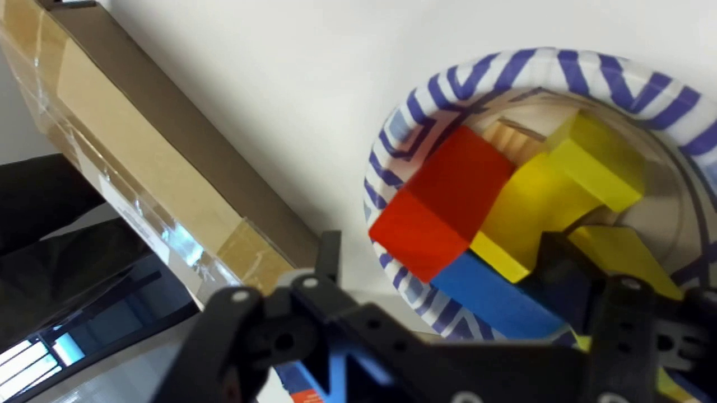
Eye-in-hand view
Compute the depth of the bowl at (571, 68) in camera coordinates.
0.118 metres
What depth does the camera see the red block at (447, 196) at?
0.153 metres
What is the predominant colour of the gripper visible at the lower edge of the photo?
Black
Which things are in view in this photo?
A patterned bowl containing red, yellow, blue and wood-coloured blocks, a taped cardboard box, a white surface and a black gripper are in view.
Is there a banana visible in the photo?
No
